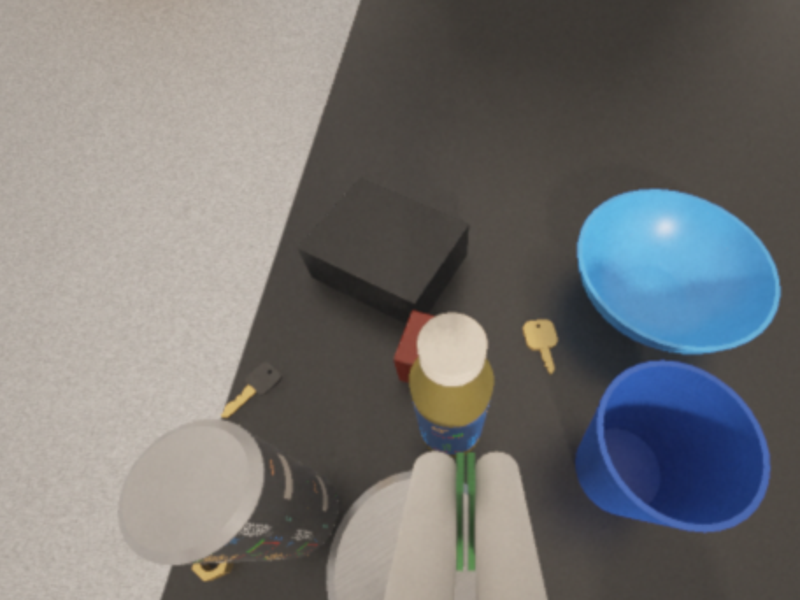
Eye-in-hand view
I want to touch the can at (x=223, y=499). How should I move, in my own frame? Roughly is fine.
0.09 metres left, 0.03 metres down, 0.04 metres forward

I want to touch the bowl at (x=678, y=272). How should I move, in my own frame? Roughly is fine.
0.19 metres right, 0.03 metres up, 0.28 metres forward

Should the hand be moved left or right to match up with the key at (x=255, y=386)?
left

